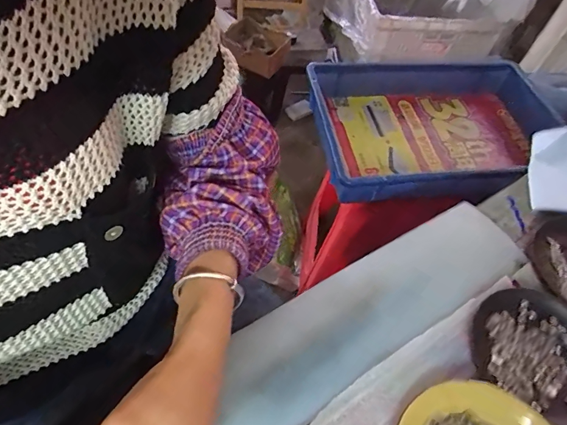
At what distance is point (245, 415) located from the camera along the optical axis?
0.991 ft

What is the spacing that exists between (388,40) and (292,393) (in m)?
1.16

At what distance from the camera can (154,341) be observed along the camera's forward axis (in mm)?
398

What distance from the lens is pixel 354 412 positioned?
1.020ft

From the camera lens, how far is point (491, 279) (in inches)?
15.05

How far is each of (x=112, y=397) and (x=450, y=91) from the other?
2.642ft

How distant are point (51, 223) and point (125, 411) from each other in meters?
0.11

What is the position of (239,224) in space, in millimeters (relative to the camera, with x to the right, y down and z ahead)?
(-35, 9, 309)

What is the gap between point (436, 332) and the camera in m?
0.35

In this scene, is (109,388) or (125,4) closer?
(125,4)

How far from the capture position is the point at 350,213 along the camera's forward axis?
2.301ft

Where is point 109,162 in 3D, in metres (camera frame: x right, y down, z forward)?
(-0.116, -0.033, 0.256)

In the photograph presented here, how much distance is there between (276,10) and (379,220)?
4.404 feet

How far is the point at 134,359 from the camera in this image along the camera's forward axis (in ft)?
1.28

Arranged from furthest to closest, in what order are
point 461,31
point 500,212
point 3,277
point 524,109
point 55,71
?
point 461,31
point 524,109
point 500,212
point 3,277
point 55,71

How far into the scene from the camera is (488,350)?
1.120 feet

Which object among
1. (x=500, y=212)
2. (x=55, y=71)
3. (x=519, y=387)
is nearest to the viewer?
(x=55, y=71)

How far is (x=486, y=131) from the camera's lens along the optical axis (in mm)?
766

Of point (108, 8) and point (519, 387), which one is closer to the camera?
point (108, 8)

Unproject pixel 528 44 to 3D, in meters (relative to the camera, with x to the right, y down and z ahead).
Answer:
(0.796, -0.545, 1.280)

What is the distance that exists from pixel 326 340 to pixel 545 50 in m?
1.34

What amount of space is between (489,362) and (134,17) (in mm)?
367
